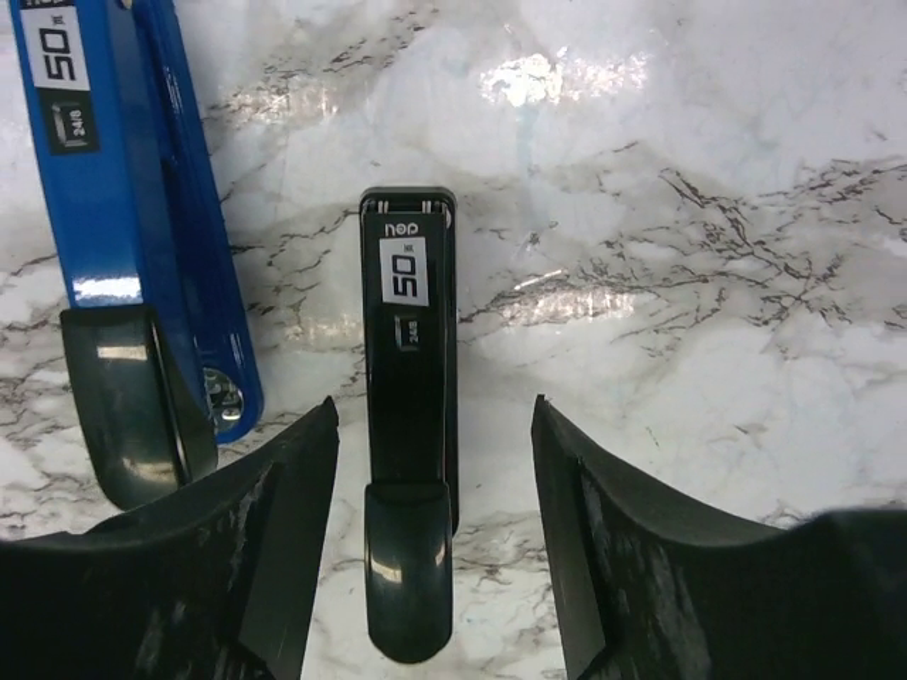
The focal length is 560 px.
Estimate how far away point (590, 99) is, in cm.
17.8
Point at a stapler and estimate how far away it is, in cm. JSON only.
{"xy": [165, 381], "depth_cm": 15.2}
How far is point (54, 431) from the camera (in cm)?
21.8
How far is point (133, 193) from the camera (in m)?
0.143
